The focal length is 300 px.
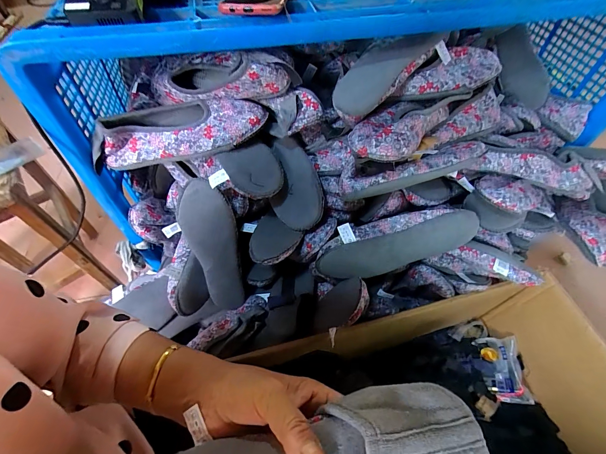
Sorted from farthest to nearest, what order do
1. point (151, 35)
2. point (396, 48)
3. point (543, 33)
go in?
point (543, 33) > point (396, 48) > point (151, 35)

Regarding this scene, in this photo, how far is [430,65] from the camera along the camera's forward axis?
0.477 m

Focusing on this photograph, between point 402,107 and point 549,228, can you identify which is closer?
point 402,107

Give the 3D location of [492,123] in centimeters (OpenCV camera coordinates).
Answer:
(32.4, -17.8, 51.6)

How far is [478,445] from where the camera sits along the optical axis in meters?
0.175

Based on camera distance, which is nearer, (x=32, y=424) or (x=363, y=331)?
(x=32, y=424)

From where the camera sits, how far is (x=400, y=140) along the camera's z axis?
0.393 metres

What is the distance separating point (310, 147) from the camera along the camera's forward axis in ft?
1.689

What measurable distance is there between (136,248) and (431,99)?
612mm

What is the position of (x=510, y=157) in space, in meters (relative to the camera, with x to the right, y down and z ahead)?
(0.356, -0.119, 0.518)

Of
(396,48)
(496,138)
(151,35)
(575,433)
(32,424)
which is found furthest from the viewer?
(575,433)

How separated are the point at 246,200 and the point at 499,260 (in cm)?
41.8

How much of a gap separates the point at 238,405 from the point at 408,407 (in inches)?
4.65

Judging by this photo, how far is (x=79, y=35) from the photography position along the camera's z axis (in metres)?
0.340

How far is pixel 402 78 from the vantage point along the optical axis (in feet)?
1.472

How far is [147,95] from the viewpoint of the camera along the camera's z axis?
0.575m

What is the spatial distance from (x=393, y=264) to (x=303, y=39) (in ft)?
1.162

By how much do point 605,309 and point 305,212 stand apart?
980mm

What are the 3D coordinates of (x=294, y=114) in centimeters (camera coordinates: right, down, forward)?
(-1.2, -16.9, 45.3)

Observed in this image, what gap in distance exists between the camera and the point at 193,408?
0.242 m

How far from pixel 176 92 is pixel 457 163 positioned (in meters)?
0.449

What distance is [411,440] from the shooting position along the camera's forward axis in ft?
0.568
